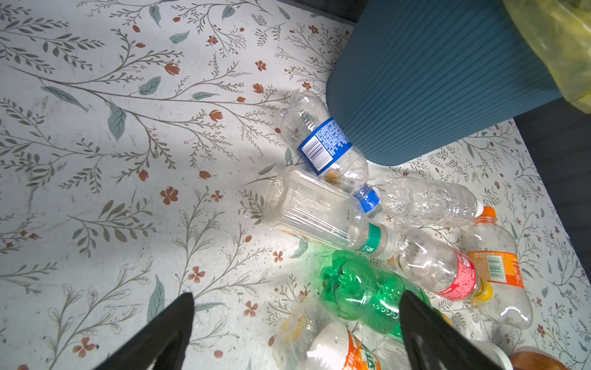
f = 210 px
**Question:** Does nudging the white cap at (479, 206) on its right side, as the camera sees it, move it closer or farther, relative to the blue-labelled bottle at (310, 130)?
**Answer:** Closer.

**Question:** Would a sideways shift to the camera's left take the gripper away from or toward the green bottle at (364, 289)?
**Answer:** Away from.

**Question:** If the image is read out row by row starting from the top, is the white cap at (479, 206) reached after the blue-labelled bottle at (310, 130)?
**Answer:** Yes.

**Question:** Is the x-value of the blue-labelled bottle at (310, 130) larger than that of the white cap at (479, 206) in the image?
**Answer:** No.

